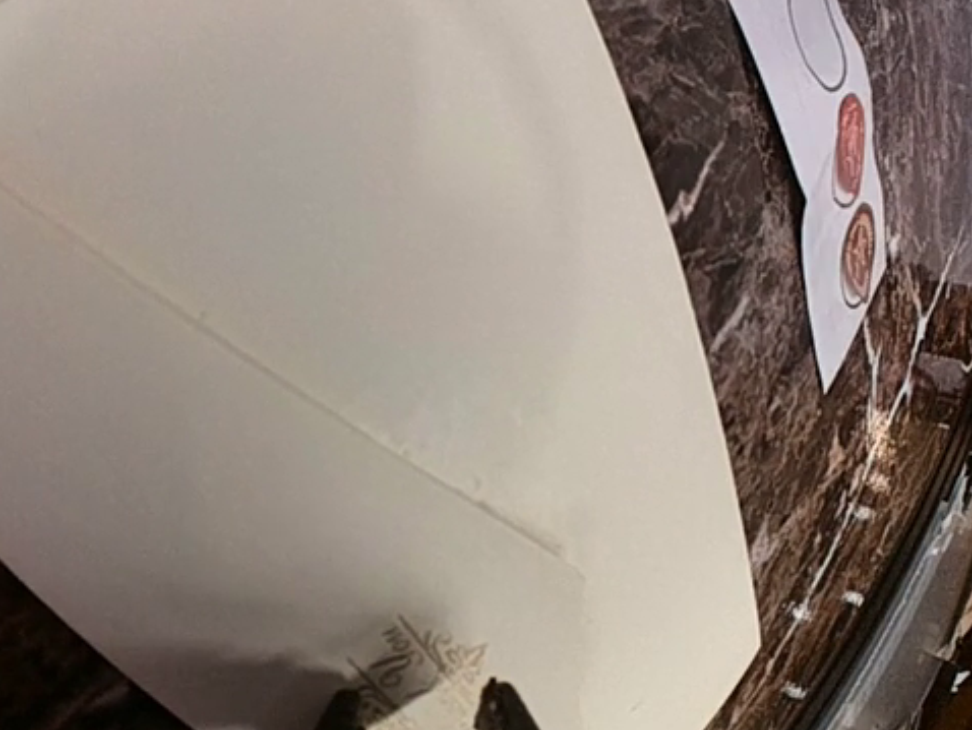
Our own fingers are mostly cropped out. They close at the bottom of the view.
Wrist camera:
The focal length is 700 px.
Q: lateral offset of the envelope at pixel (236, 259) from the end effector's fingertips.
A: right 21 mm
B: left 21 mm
B
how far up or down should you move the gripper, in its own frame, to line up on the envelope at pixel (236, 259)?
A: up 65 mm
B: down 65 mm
A
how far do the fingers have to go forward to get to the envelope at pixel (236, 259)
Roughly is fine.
10 mm
